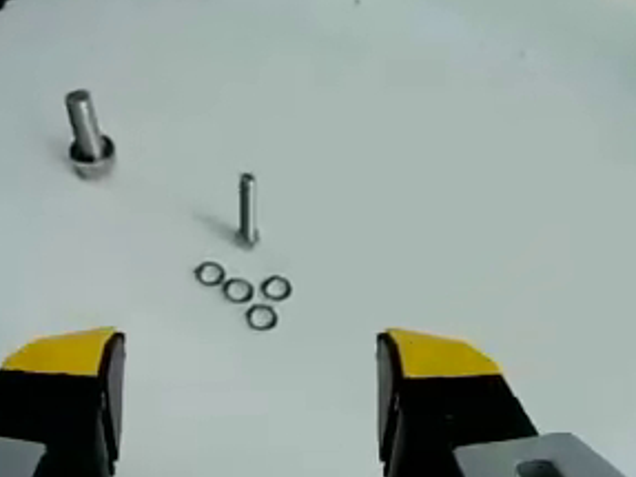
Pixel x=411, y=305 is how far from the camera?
Looks like 0.294 m.
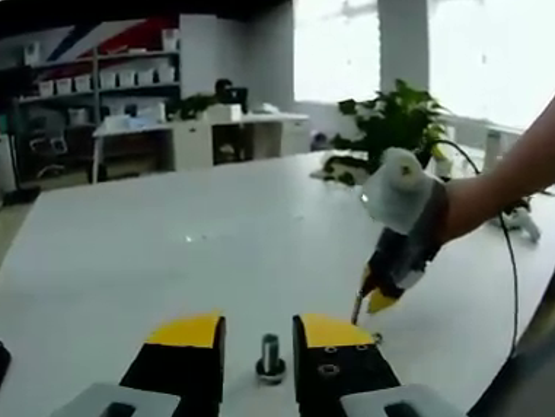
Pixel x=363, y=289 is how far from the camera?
Looks like 0.391 m.
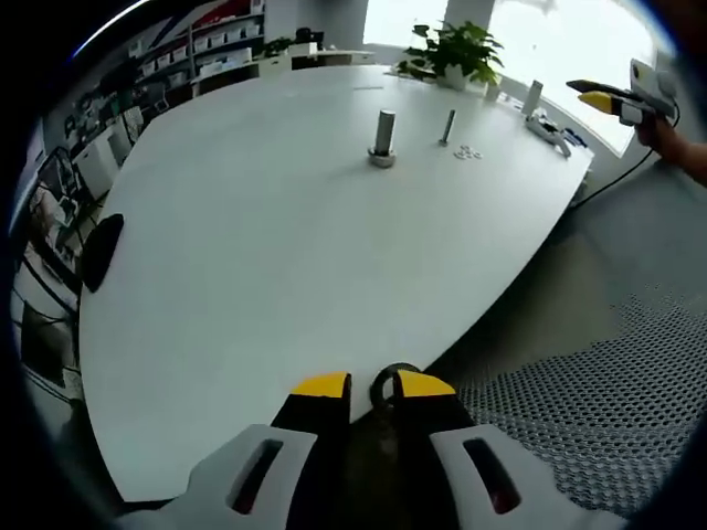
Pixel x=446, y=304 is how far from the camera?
Looks like 0.164 m.
